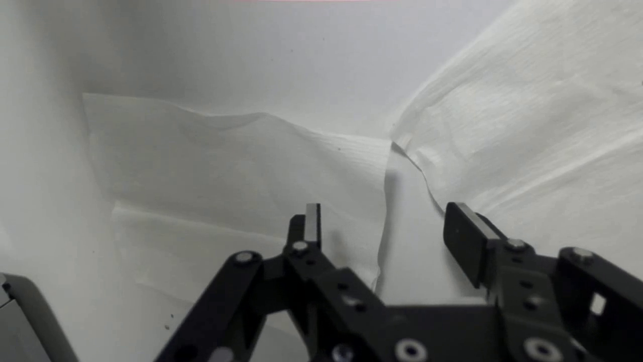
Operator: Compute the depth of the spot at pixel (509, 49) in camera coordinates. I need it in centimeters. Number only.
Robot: 14
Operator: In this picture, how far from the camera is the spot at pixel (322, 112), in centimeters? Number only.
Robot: 18
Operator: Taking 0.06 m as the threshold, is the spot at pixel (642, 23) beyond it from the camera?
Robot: yes
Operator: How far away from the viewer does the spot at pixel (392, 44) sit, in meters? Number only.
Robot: 0.16
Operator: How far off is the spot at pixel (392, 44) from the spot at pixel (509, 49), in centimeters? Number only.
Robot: 5
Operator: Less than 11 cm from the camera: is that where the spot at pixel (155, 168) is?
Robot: no
